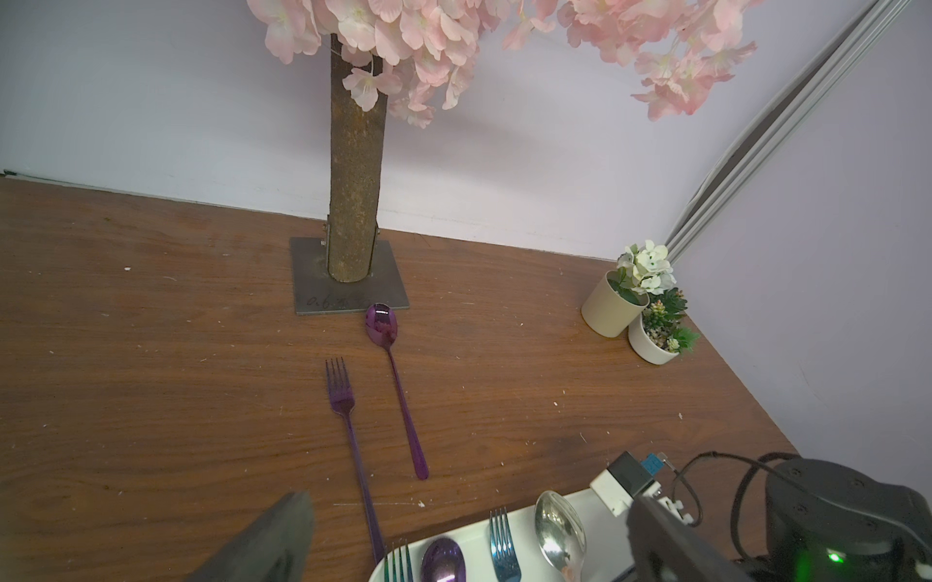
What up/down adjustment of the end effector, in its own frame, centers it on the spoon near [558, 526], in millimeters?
down: 230
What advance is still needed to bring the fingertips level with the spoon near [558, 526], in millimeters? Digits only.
138
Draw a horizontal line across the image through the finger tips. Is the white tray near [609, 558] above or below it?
Below.
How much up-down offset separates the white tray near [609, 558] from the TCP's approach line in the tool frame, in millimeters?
down: 290
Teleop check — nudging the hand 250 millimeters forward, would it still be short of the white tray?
No.
